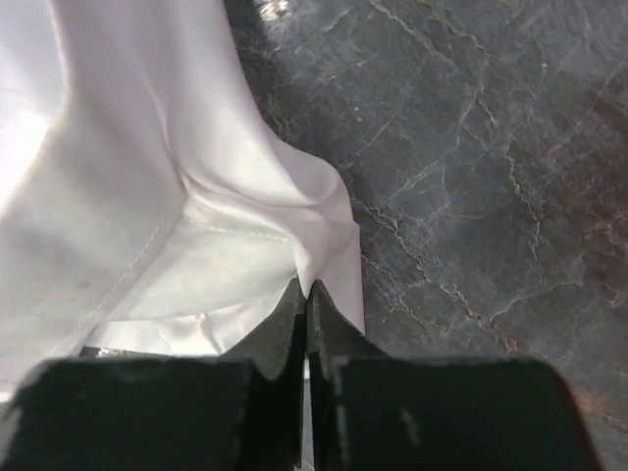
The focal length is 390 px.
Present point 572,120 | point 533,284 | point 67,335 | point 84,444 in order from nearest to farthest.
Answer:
1. point 84,444
2. point 572,120
3. point 533,284
4. point 67,335

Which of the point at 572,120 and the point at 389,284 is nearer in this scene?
the point at 572,120

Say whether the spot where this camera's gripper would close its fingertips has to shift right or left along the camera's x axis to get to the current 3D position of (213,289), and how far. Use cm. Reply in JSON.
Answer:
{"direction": "left", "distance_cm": 4.2}

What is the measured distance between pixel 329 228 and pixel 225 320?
0.068 meters

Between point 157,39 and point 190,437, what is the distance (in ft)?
0.511

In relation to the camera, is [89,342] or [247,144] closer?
[247,144]

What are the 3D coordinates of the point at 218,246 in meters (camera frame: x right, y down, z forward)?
(-0.040, 0.004, 0.165)

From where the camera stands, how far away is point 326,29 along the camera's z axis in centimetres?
14.4

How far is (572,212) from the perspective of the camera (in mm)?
150

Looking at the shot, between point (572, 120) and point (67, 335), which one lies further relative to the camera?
point (67, 335)

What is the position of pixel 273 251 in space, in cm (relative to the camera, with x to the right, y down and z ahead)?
(-1.6, 0.6, 15.9)

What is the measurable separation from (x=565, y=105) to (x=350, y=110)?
3.09 inches

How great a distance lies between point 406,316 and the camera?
175 mm

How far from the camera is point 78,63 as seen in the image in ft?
0.471

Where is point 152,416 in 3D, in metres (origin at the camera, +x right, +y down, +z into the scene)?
(-0.013, 0.015, 0.031)

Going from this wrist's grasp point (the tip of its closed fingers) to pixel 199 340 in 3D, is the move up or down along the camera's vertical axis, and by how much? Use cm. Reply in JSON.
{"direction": "down", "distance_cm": 2.8}

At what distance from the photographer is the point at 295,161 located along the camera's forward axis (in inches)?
5.93

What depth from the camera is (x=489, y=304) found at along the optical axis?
167mm

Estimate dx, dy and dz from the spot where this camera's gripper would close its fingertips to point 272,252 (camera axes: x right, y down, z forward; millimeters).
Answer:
(-15, -14, 11)

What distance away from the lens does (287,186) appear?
0.480 feet

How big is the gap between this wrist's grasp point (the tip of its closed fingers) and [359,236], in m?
0.035

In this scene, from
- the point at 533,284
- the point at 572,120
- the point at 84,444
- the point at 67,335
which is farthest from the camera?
the point at 67,335

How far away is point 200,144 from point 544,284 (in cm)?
15.3

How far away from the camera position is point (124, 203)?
159 mm

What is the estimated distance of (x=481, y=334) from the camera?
172 millimetres

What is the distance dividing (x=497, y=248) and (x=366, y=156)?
67mm
